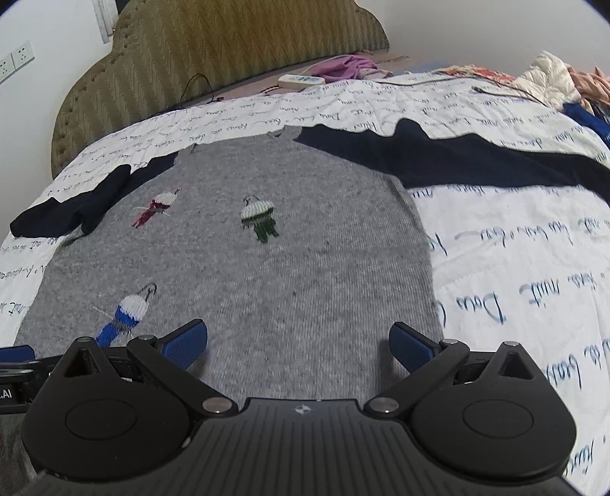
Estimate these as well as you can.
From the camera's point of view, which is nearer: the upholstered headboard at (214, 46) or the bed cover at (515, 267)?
the bed cover

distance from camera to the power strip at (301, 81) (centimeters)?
78.8 cm

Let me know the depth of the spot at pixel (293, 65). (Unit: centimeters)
121.5 cm

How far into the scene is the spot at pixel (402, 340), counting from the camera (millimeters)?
117 mm

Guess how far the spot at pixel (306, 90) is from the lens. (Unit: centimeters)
59.2 cm

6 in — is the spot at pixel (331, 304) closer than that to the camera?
no

